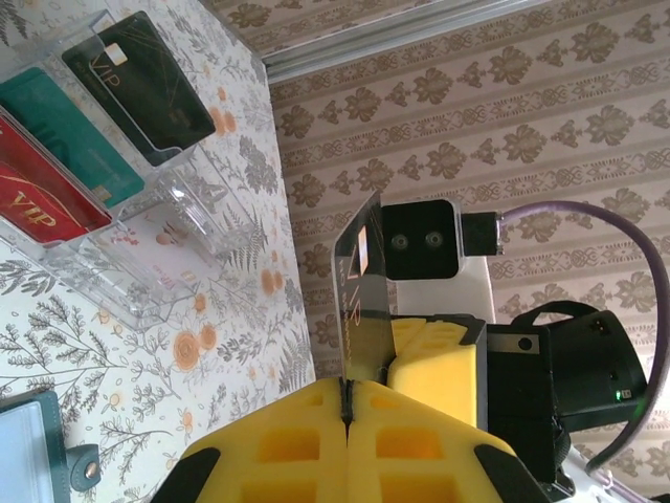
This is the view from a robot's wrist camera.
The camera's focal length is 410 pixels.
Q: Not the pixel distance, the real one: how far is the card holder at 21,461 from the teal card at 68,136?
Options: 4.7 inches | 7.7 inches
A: 7.7 inches
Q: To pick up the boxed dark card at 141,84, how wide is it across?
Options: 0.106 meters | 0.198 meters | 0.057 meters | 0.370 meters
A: 0.057 meters
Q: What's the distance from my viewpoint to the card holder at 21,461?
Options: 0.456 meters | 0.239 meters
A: 0.239 meters
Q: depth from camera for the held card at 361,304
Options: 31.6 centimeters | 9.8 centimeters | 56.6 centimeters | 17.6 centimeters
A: 9.8 centimeters
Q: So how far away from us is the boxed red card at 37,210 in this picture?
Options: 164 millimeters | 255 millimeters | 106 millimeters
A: 255 millimeters
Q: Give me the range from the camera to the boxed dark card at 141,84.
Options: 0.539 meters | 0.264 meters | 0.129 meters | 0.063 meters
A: 0.264 meters
